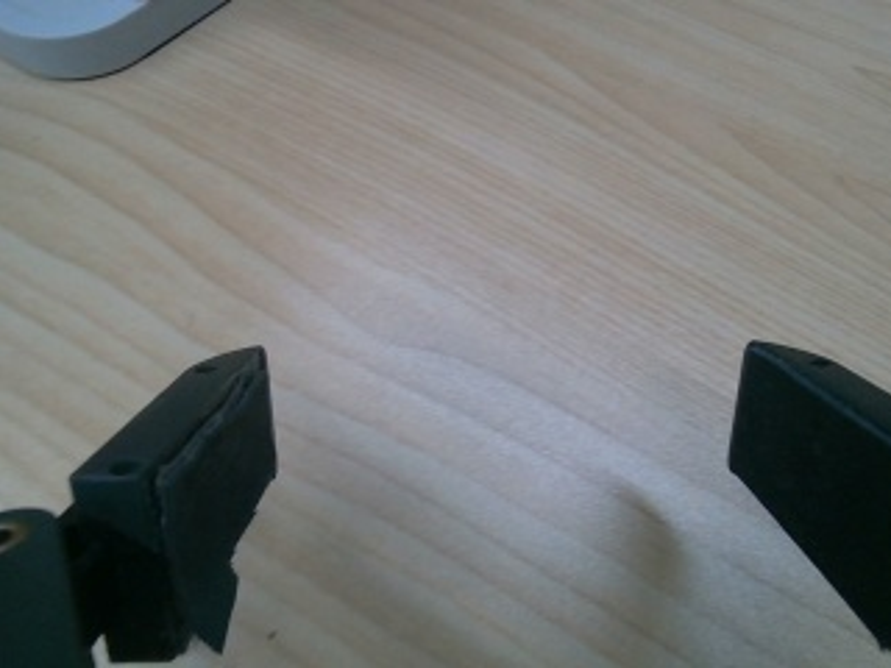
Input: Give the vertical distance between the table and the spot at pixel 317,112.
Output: 0 mm
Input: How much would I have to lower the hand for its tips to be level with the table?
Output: 15 mm
